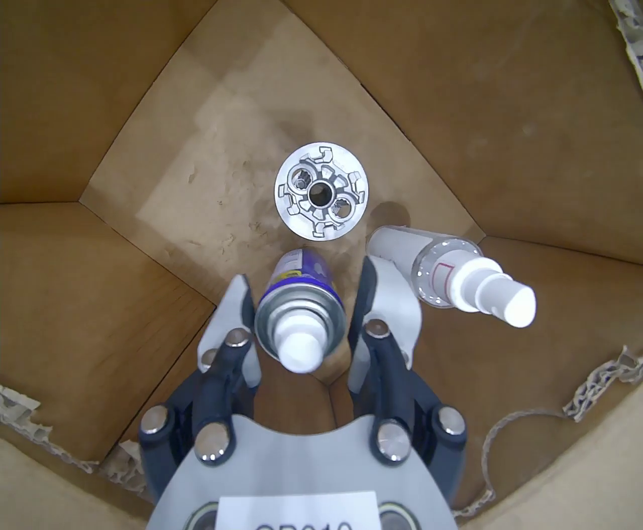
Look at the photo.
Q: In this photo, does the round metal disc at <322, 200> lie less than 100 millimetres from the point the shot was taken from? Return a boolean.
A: False
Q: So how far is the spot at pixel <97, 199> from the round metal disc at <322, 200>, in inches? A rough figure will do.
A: Somewhere around 7 inches.
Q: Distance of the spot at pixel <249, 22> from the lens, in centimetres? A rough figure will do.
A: Depth: 17 centimetres.
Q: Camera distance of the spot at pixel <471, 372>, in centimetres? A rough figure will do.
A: 15 centimetres.
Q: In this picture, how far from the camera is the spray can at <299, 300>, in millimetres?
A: 103 millimetres from the camera.
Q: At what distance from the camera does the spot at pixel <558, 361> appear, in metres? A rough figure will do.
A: The spot at pixel <558, 361> sits about 0.12 metres away.
